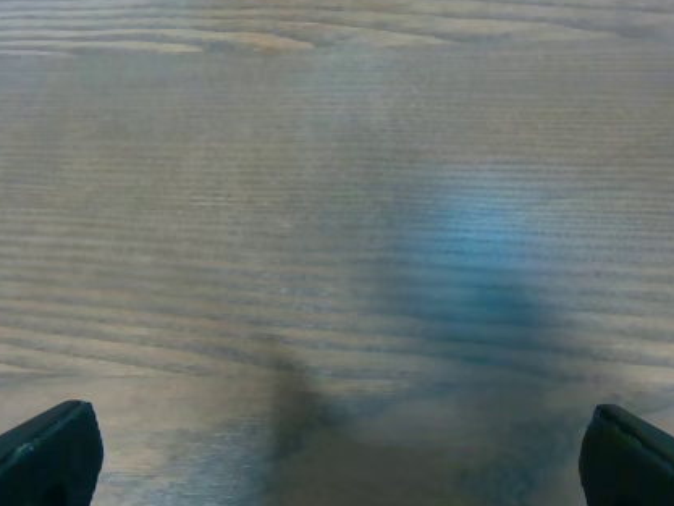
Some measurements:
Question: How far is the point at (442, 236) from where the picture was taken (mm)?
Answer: 215 millimeters

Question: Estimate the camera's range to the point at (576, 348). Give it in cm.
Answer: 18.9 centimeters

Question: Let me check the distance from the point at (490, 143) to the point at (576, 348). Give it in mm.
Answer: 99 millimeters

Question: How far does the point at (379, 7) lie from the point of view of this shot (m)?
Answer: 0.291 meters

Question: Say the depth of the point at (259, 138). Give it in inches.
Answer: 9.8 inches

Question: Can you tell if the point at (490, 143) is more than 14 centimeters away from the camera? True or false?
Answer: true

